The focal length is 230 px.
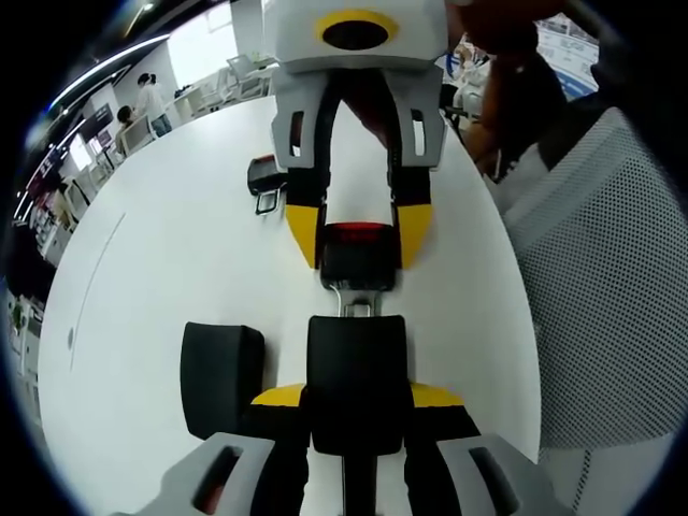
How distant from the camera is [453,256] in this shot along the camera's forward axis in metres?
0.172

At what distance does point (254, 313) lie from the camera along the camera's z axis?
0.502 feet

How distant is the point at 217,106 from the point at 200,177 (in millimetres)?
3363

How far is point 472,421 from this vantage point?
0.212ft

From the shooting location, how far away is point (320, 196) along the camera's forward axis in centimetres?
13.3

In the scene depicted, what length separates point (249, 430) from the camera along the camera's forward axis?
0.062m

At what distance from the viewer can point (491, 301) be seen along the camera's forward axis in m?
0.151

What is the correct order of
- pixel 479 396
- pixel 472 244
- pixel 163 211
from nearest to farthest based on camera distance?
pixel 479 396
pixel 472 244
pixel 163 211

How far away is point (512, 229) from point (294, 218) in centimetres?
20.7

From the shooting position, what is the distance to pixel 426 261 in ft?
0.556

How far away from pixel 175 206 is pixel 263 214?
0.539ft

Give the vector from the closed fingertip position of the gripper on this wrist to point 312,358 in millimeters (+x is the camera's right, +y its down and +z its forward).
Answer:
(-24, -18, -10)

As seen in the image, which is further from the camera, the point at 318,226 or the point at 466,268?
the point at 466,268

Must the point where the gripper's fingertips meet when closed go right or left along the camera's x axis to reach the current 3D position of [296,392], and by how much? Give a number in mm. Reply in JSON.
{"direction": "left", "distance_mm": 30}

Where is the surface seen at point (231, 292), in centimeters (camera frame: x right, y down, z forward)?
(-9.7, 1.4, 16.1)

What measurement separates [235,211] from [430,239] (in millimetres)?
190

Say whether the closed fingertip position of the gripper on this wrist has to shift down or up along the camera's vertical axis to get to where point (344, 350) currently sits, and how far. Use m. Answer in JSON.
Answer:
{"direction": "up", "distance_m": 0.023}

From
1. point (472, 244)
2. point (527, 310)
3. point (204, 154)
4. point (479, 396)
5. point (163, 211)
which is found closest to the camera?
point (479, 396)

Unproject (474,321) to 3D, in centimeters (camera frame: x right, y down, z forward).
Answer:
(8.6, 3.3, 14.5)

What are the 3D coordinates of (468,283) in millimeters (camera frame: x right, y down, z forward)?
(87, 6, 160)

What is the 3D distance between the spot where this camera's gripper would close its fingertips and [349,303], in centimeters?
5.3

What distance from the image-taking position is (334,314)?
0.497 ft

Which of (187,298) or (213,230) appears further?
(213,230)

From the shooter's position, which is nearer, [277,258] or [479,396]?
[479,396]

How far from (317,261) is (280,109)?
0.108m

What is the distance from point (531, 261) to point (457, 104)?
5.878ft

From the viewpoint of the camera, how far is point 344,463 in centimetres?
8.5
